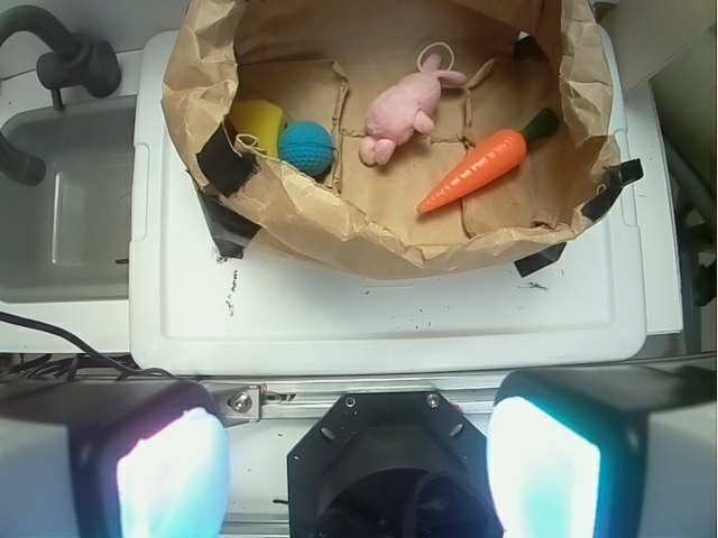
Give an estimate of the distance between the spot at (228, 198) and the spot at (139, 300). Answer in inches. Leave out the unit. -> 6.6
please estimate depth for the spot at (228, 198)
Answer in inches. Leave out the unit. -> 7.2
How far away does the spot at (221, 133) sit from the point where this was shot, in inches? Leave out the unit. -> 7.0
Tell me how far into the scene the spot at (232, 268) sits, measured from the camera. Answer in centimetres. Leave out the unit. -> 29.5
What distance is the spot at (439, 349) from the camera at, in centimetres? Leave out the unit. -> 28.3
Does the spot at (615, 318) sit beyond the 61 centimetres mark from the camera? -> No
